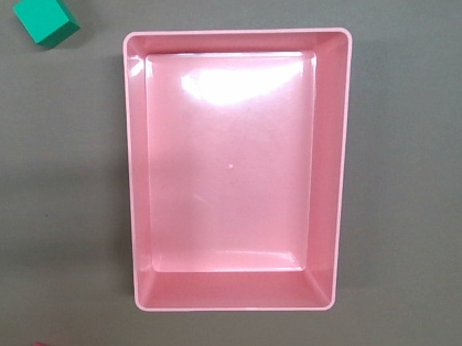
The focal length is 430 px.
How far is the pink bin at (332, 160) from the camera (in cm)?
49.0
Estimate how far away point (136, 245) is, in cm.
51.3
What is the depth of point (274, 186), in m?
0.581
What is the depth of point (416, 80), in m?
0.542
